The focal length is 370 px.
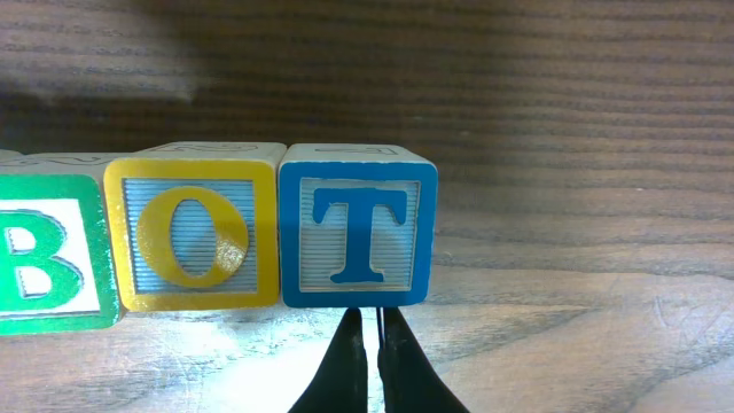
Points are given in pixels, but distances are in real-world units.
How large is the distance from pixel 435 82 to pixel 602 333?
0.101 m

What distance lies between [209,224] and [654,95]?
12.1 cm

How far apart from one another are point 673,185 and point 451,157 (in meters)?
0.072

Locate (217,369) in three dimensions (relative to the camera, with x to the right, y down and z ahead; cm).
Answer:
(-4.4, 4.9, 11.0)

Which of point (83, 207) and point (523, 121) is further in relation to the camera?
point (523, 121)

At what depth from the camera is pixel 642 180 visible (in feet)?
0.364

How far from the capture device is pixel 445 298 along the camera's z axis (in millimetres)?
113

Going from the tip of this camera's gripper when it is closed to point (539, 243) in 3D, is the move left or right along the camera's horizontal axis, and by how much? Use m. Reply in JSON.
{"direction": "right", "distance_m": 0.053}

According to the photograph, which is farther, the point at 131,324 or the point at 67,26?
the point at 131,324

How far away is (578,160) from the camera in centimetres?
10.6

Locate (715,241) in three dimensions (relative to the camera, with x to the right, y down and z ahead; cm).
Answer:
(11.4, 1.2, 12.0)

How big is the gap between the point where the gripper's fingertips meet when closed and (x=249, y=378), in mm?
42

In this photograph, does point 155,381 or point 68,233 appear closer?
point 68,233

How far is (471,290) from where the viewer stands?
113mm

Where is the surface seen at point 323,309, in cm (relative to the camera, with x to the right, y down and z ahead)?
(-1.2, 3.1, 10.9)

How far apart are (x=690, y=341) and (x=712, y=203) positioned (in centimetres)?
5.0

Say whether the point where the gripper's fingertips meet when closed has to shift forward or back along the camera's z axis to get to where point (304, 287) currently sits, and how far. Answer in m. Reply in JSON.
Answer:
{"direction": "back", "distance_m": 0.022}

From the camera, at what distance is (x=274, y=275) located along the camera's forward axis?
0.235 ft

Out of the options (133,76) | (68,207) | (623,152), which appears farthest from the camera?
(623,152)

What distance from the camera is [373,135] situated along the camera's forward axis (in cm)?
9.8

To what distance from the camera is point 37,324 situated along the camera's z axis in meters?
0.068

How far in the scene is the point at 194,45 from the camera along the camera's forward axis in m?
0.087

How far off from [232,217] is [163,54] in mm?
48

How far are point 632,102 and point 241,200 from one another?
0.108 metres

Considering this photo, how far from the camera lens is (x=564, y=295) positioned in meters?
0.118

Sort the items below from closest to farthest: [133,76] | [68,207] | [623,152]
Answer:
[68,207] → [133,76] → [623,152]

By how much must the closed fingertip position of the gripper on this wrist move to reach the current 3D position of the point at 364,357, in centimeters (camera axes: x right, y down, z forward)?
(0.0, -0.5, -2.3)
